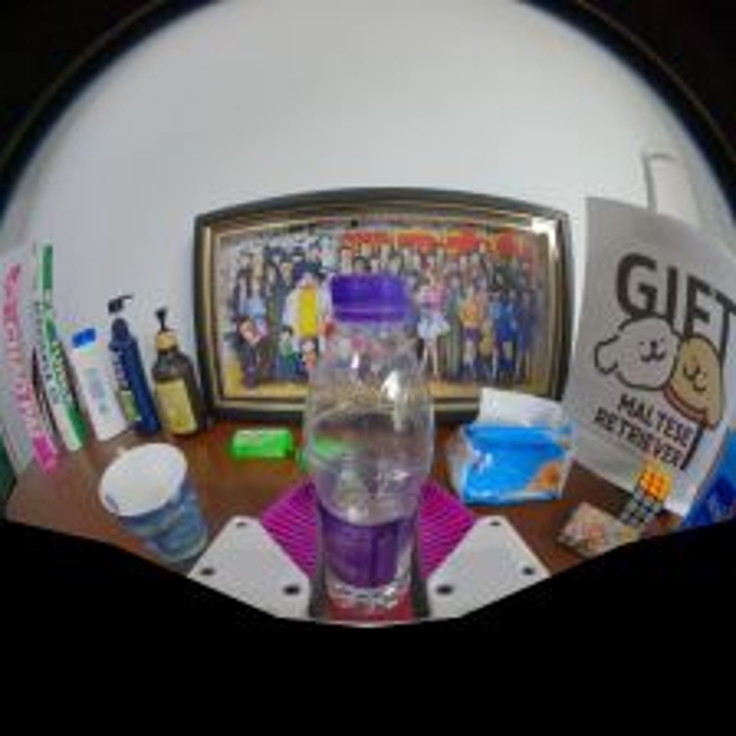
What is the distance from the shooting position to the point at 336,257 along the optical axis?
1.273 ft

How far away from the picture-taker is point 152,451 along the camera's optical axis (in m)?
0.20

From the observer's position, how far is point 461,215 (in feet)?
1.18

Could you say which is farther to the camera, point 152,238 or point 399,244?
point 152,238

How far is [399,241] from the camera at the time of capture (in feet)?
1.25

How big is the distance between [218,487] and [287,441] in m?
0.12

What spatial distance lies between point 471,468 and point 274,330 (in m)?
0.33

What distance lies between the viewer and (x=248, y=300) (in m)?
0.40

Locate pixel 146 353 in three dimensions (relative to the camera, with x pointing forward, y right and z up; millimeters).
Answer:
(491, -496, 29)

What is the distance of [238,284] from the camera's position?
399mm

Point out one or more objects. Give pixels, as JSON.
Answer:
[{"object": "purple-capped water bottle", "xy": [369, 445]}, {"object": "paper cup", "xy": [152, 501]}]

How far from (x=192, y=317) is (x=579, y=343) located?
0.63m

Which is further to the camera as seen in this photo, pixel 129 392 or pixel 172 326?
pixel 172 326

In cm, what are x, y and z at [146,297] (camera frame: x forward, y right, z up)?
(45.2, -47.1, 14.6)

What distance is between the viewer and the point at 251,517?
0.26m

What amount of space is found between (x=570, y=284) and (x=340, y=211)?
371 millimetres

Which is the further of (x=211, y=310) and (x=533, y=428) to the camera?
(x=211, y=310)

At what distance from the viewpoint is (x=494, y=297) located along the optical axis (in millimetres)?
390
